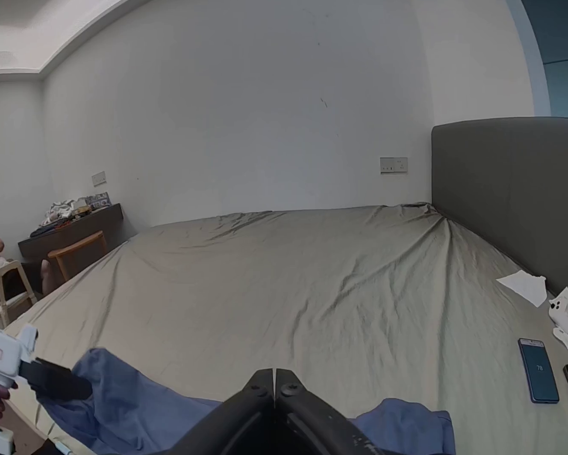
Depth comparison of pixel (425, 103) and pixel (68, 208): the farther is pixel (68, 208).
Between pixel (169, 169) and pixel (119, 255), the lens is nearest to pixel (119, 255).
When pixel (310, 326) and pixel (174, 147) are compared by distance to the camera, the closer is pixel (310, 326).
